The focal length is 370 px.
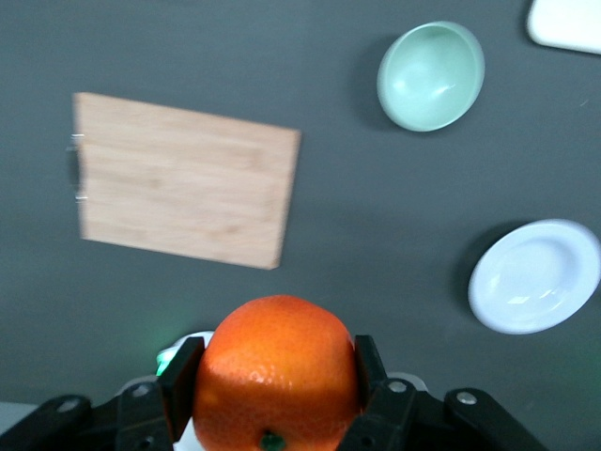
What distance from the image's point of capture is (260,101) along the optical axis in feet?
1.788

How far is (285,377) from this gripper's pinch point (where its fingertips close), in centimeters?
4.1

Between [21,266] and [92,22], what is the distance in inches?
17.25

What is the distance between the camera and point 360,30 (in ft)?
1.676

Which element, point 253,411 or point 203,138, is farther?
point 203,138

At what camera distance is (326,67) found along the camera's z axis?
52.8 centimetres

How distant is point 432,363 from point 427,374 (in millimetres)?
30

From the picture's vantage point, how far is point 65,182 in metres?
0.590

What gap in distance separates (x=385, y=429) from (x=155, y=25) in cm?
58.5

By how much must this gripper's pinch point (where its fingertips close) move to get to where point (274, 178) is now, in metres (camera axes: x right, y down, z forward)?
(-0.035, -0.142, 0.410)

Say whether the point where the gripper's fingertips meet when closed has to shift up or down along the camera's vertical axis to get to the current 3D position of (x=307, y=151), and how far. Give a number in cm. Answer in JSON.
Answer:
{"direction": "up", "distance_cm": 18.4}

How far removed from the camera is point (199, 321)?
689 millimetres

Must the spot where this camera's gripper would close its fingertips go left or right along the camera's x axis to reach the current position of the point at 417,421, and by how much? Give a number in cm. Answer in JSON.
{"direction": "right", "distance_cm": 4.3}

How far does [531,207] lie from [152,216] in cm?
63.4

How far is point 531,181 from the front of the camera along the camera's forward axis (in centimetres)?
59.0

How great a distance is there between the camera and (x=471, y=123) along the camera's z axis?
21.91 inches

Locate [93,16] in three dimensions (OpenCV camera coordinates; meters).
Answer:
(-0.293, -0.298, 0.504)

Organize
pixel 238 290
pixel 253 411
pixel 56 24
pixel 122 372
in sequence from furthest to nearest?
1. pixel 122 372
2. pixel 238 290
3. pixel 56 24
4. pixel 253 411

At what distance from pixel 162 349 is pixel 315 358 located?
0.675 metres

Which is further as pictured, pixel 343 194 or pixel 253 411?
pixel 343 194

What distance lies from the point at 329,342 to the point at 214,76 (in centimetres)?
49.7

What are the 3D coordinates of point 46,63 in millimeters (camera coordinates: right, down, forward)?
(-374, -242, 525)

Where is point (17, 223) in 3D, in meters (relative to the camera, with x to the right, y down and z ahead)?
(-0.489, -0.011, 0.617)

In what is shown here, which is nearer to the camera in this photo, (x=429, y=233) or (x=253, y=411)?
(x=253, y=411)

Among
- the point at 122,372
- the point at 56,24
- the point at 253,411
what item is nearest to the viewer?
the point at 253,411

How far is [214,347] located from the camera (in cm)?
13.9

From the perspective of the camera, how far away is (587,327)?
69.7 centimetres
